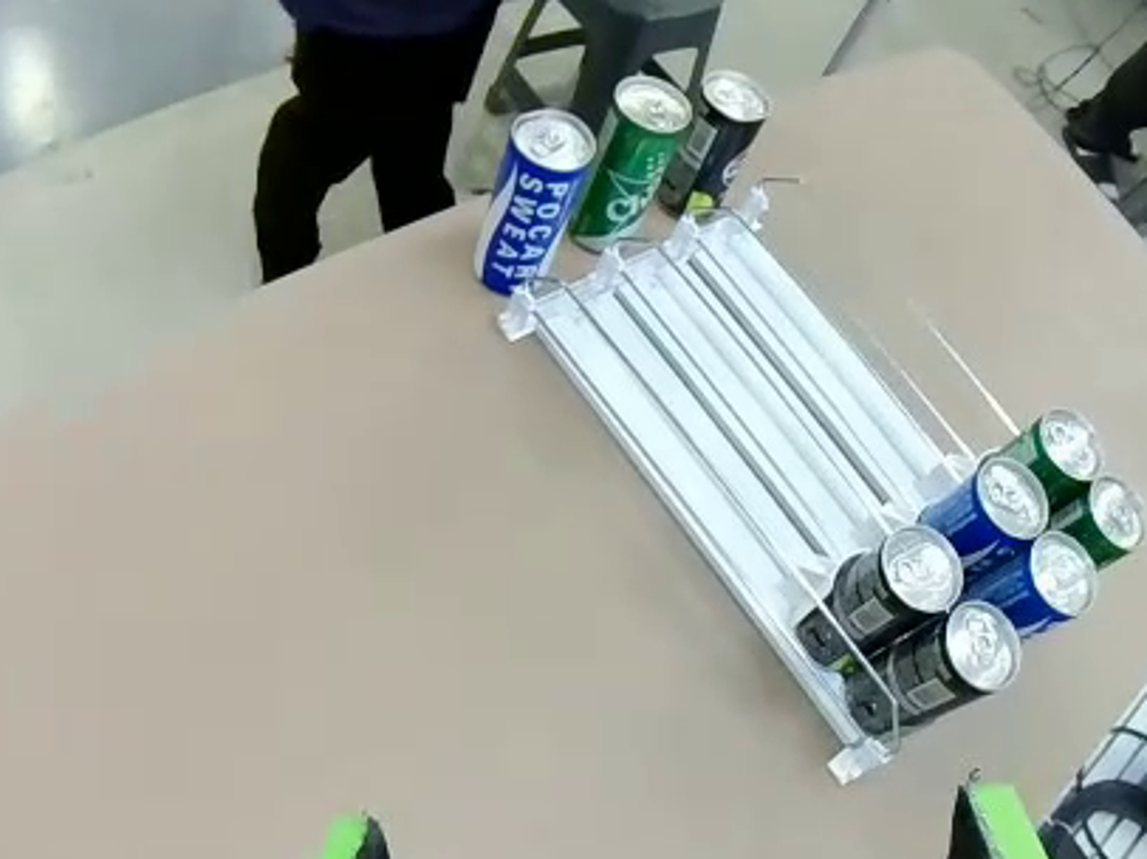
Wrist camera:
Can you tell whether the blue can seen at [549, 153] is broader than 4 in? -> no
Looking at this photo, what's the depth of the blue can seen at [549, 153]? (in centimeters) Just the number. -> 58.6
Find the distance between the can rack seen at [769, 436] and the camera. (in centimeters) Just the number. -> 69.8
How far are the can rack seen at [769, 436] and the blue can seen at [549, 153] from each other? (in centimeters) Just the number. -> 24.6
